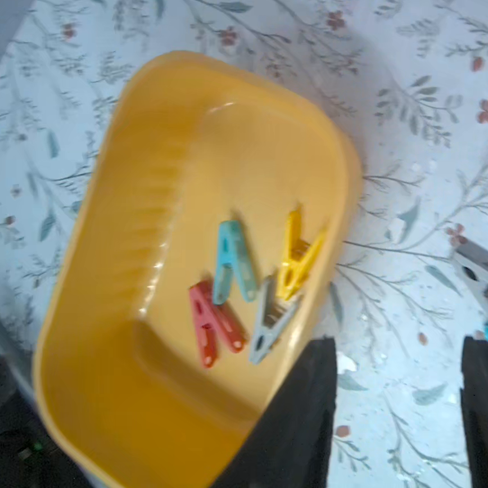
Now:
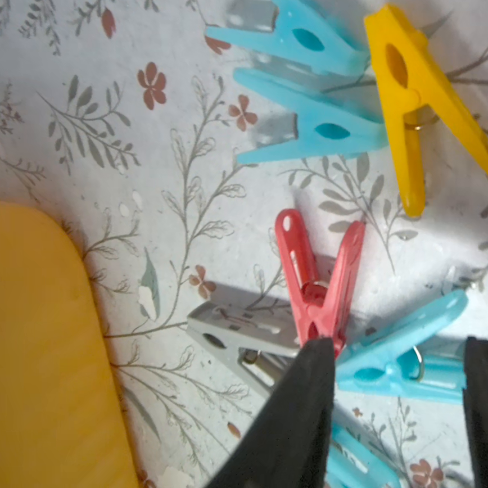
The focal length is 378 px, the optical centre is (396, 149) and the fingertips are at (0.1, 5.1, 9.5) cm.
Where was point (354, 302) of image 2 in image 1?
out of view
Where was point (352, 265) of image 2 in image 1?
out of view
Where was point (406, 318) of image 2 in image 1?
out of view
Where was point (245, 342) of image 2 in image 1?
out of view
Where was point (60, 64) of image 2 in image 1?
[420, 63]
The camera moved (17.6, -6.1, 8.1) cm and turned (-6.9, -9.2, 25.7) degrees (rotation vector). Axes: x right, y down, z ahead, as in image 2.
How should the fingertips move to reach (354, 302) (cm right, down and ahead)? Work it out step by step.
In image 1: out of view, so can't triangulate
Depth by eye ≈ 13.8 cm
Right of the camera ≈ -1.5 cm
Down from the camera ≈ 5.2 cm
From the fingertips = (right, down, depth) − fingertips = (-1.5, 5.2, 13.8) − (0.1, 5.1, 9.5) = (-1.6, 0.1, 4.3) cm
Between the fingers? no
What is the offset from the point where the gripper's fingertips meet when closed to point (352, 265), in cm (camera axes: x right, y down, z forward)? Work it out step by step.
In image 1: out of view, so can't triangulate
Depth by eye ≈ 12.7 cm
Right of the camera ≈ -1.5 cm
Down from the camera ≈ 3.6 cm
From the fingertips = (right, down, depth) − fingertips = (-1.5, 3.6, 12.7) − (0.1, 5.1, 9.5) = (-1.6, -1.5, 3.2) cm
Between the fingers? no
